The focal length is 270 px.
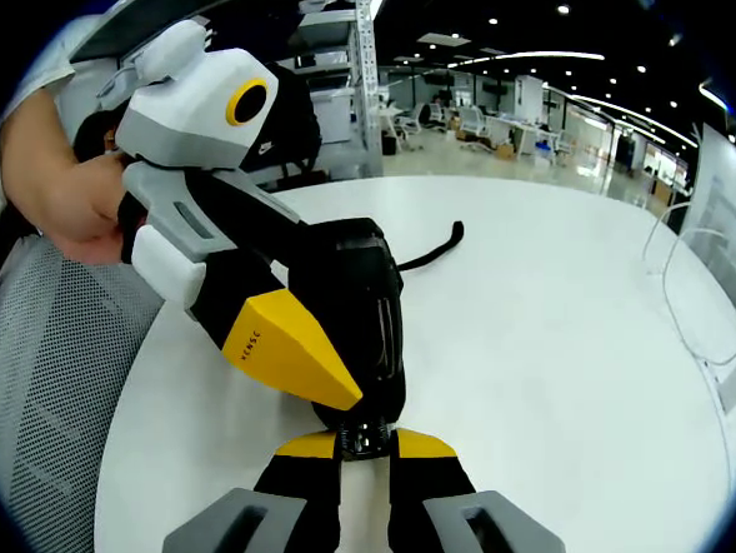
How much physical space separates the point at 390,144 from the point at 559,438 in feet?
13.038

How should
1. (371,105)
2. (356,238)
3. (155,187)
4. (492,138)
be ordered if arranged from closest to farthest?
(155,187)
(356,238)
(371,105)
(492,138)

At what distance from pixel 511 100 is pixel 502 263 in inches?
232.06

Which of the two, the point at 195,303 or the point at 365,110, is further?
the point at 365,110

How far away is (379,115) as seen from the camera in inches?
31.06

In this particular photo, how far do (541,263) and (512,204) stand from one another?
0.165 meters

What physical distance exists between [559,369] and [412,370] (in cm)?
10.9

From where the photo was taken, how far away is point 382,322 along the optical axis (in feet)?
0.353

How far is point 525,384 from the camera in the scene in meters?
0.141

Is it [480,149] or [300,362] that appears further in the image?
[480,149]

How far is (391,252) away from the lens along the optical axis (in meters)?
0.273

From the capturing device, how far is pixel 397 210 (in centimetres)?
35.2

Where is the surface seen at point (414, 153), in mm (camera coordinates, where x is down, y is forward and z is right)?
(-1851, 3619, 684)

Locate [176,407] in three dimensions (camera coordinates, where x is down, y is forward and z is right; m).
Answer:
(0.091, 0.136, -0.139)

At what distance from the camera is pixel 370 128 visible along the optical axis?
0.807 m

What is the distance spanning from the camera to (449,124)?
4431 millimetres

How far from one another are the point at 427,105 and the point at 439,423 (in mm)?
5736

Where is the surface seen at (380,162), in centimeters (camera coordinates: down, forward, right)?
(-41.9, 90.5, 4.5)

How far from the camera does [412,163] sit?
314.5cm

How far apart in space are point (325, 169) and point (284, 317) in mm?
990

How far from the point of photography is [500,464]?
103mm

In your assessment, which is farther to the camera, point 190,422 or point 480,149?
point 480,149

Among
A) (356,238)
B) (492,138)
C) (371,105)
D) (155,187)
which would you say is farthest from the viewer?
(492,138)
